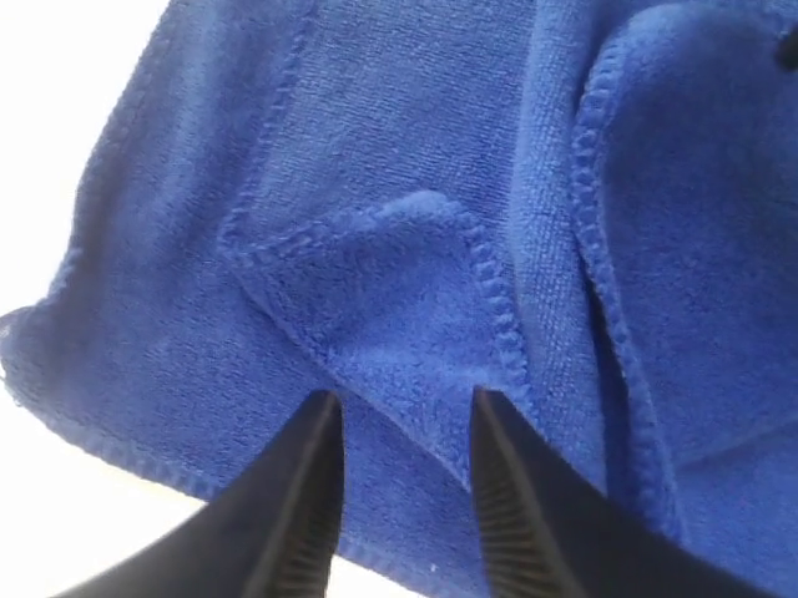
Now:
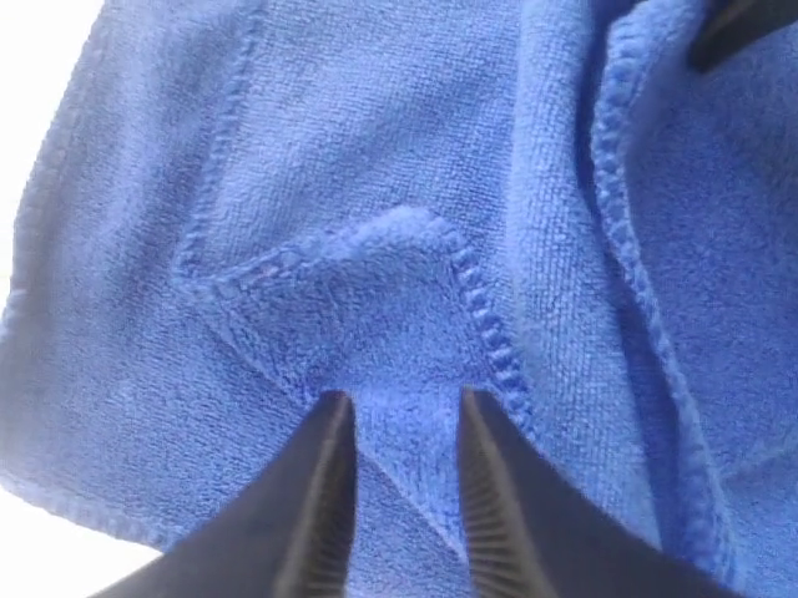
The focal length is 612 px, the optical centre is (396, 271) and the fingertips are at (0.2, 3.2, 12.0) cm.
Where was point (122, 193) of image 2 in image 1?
[176, 169]
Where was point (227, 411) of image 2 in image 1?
[252, 370]
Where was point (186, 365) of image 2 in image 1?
[219, 327]
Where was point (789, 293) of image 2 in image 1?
[762, 302]
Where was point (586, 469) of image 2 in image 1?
[569, 429]
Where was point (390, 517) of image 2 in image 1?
[390, 476]
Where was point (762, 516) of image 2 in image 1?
[722, 497]
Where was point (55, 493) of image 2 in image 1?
[93, 432]
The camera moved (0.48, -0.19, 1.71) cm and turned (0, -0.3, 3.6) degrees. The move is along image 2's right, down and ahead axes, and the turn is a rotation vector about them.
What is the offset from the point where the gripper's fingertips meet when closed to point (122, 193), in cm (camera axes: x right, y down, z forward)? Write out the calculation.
Same point in image 1: (176, 169)
Lens distortion: small
Corrected for the turn = (176, 169) rotated by (0, 0.3, -3.6) degrees = (174, 183)
Disparity in x = 174 − 122 = 52 px
Pixels from centre = 174 − 396 = -222 px
Depth = (focal length × move right − pixels from centre × move ahead) / disparity = (612 × 0.48 − (-222) × 1.71) / 52 = (293.76 − (-379.62)) / 52 = 673.38 / 52 = 12.9 cm
Right of the camera = (x − centre x) × depth / focal length = (122 − 396) × 12.9 / 612 = -5.8 cm
Down from the camera = (y − centre y) × depth / focal length = (193 − 271) × 12.9 / 612 = -1.6 cm
Offset = (right, down, depth) − fingertips = (-5.8, -1.6, 12.9) − (0.2, 3.2, 12.0) = (-6.0, -4.8, 0.9) cm
Would the fingertips close on that exact spot? no
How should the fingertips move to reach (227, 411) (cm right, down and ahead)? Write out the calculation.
Same point in image 1: (252, 370)
Lens distortion: small
Corrected for the turn = (252, 370) rotated by (0, 0.3, -3.6) degrees = (262, 379)
Disparity in x = 262 − 227 = 35 px
Pixels from centre = 262 − 396 = -134 px
Depth = (focal length × move right − pixels from centre × move ahead) / disparity = (612 × 0.48 − (-134) × 1.71) / 35 = (293.76 − (-229.14)) / 35 = 522.9 / 35 = 14.9 cm
Right of the camera = (x − centre x) × depth / focal length = (227 − 396) × 14.9 / 612 = -4.1 cm
Down from the camera = (y − centre y) × depth / focal length = (411 − 271) × 14.9 / 612 = 3.4 cm
Offset = (right, down, depth) − fingertips = (-4.1, 3.4, 14.9) − (0.2, 3.2, 12.0) = (-4.3, 0.2, 2.9) cm
Would the fingertips close on that exact spot? no
